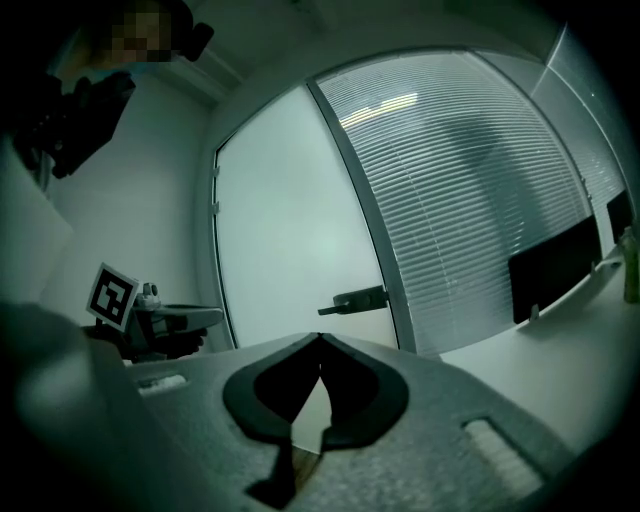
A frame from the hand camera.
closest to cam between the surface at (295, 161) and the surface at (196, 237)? the surface at (295, 161)
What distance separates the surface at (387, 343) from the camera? 46.0 cm
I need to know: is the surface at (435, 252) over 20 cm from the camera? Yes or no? yes
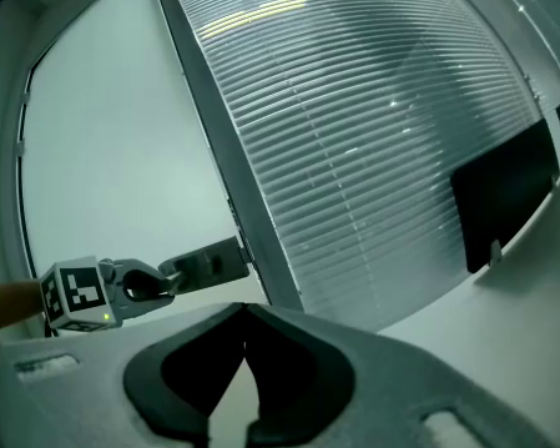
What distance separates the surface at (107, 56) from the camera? 29.6 cm
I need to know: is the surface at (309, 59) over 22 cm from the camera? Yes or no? yes
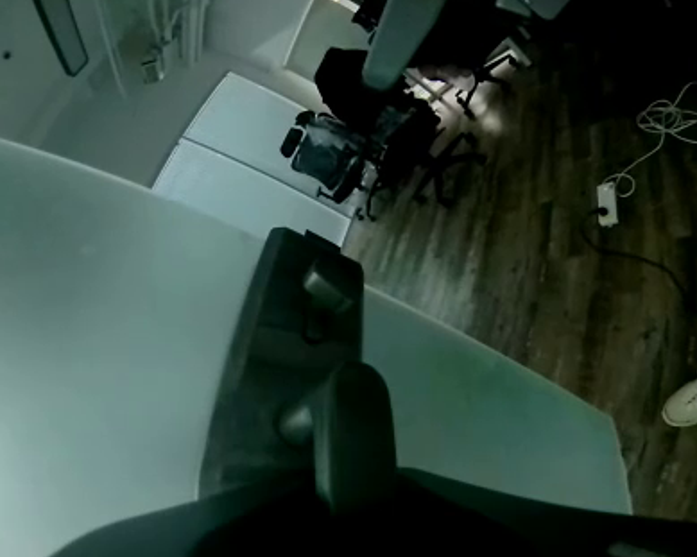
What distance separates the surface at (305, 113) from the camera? 253.9 cm
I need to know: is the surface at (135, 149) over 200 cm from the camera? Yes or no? yes
